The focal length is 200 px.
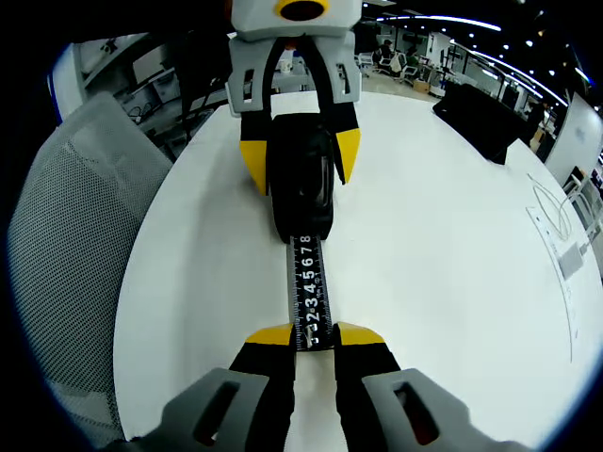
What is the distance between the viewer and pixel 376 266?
0.488 ft

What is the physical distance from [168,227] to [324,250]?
0.169m

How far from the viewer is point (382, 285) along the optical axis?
0.456ft

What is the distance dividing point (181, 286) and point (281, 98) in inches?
17.75

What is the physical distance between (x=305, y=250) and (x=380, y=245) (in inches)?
2.48

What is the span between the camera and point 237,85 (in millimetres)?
109

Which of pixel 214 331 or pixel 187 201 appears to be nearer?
pixel 214 331

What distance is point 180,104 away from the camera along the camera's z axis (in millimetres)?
789

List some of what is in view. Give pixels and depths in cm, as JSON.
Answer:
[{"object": "case", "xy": [301, 186], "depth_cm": 12.4}]

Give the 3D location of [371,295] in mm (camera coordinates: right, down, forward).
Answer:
(45, 47, 135)

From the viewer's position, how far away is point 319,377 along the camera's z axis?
103 mm

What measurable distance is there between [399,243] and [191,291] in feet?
0.591

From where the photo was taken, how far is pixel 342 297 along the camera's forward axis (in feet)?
0.445

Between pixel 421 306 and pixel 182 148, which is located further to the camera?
pixel 182 148

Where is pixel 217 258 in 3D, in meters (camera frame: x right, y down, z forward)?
(-0.079, 0.023, 0.157)

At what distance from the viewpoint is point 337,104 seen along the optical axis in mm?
127

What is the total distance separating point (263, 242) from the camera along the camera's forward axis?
0.541 feet

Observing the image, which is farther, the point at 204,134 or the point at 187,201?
the point at 204,134
